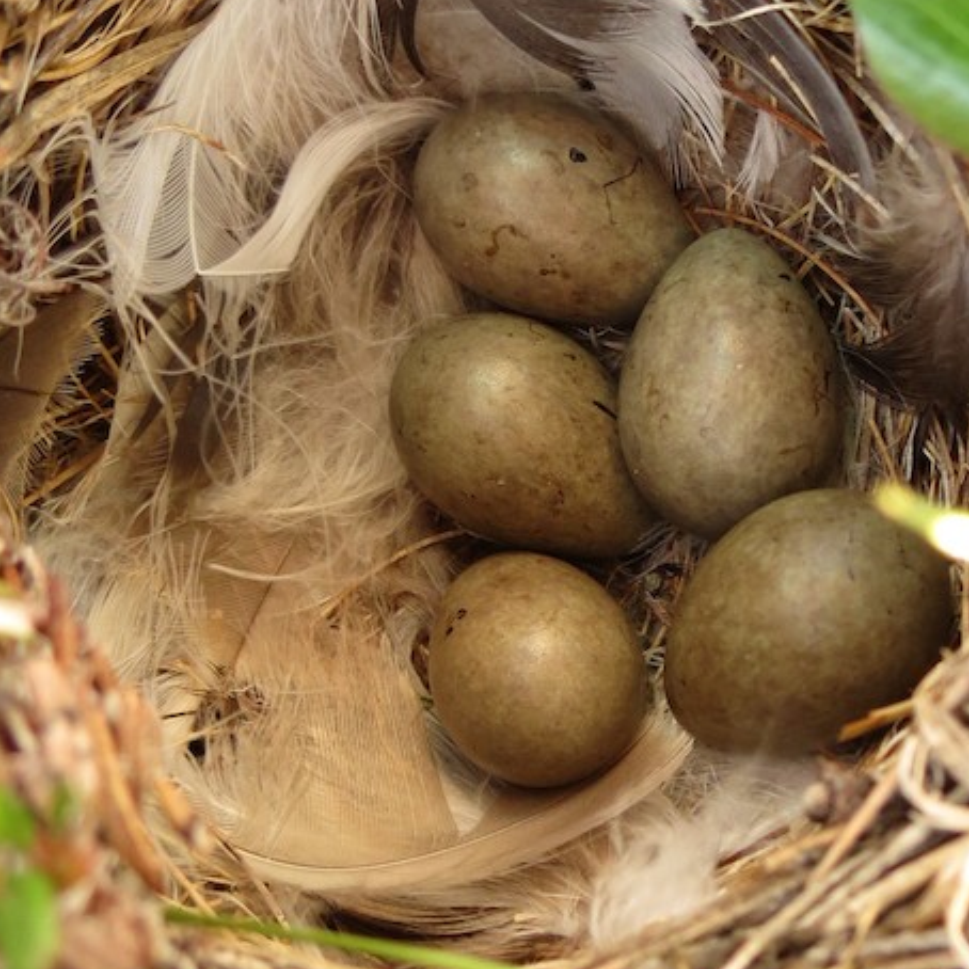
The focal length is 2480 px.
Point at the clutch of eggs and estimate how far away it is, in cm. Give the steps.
Location: (637, 464)
Opposite edges: (487, 101), (758, 750)
Apparent span = √((758 − 487)² + (750 − 101)²) = 703 px
Actual span ≈ 4.7 cm
Depth = focal length × actual span / apparent span = 2480 × 4.7 / 703 = 16.6 cm
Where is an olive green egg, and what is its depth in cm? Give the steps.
Location: (731, 385)
Opposite edges: (713, 538), (741, 231)
Apparent span = √((741 − 713)² + (538 − 231)²) = 308 px
Actual span ≈ 2.0 cm
Depth = focal length × actual span / apparent span = 2480 × 2.0 / 308 = 16.1 cm
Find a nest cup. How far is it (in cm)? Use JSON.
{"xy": [338, 295], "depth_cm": 17.5}
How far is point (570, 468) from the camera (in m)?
0.17
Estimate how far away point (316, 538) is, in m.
0.18
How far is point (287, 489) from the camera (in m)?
0.17
